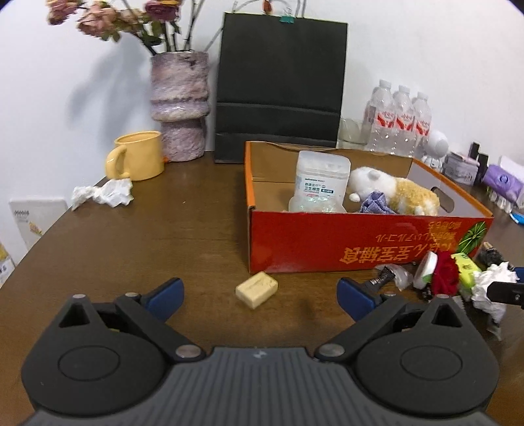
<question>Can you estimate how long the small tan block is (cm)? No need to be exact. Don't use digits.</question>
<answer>three centimetres</answer>
